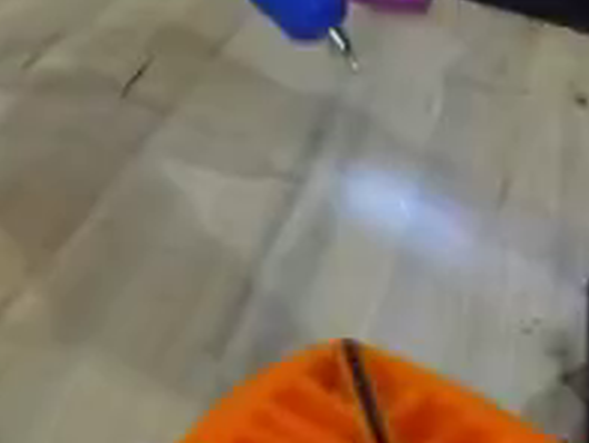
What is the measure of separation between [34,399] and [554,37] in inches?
25.09

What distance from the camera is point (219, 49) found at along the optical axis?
2.441 feet

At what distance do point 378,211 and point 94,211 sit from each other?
161 mm

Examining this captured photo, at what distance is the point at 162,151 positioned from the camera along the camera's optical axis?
23.77 inches

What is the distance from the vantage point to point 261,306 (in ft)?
1.641

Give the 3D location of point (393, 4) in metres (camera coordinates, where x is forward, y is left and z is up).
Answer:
(0.898, -0.072, 0.166)

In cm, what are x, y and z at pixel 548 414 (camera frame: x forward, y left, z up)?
(49.2, -10.7, -8.4)

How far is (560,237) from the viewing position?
2.091 feet

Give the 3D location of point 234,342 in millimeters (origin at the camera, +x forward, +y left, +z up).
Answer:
(472, 26, -52)

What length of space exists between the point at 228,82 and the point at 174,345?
10.99 inches

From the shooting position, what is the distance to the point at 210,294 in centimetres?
49.8

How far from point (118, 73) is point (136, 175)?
0.396ft

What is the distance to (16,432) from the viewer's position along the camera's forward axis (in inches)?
15.20

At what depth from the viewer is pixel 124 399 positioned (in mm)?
419

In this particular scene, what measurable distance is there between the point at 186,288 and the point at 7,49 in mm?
247

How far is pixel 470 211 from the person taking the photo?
638mm

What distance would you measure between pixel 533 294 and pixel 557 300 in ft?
0.039

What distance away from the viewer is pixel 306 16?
1.916ft
